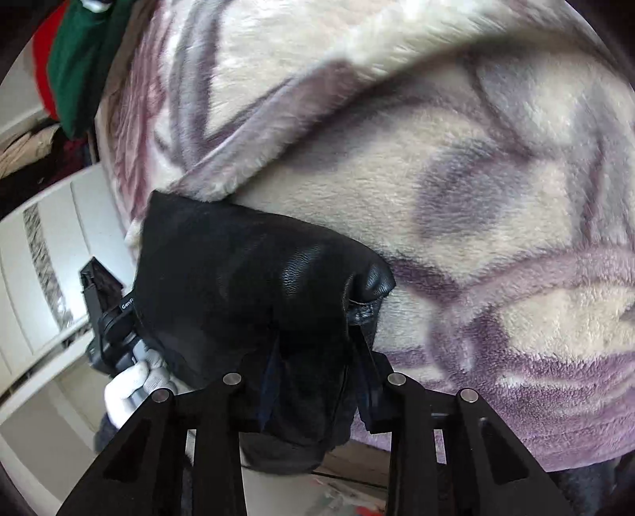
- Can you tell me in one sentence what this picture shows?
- A black gripper reaches toward a black leather-like item lying against a fluffy cream and purple patterned blanket, with white furniture and other fabrics at the left.
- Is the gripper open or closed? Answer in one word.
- Open
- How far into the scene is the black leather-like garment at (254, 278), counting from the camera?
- 4.6 inches
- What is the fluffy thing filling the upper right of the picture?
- A cream and purple patterned blanket
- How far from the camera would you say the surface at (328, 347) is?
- 4.2 inches
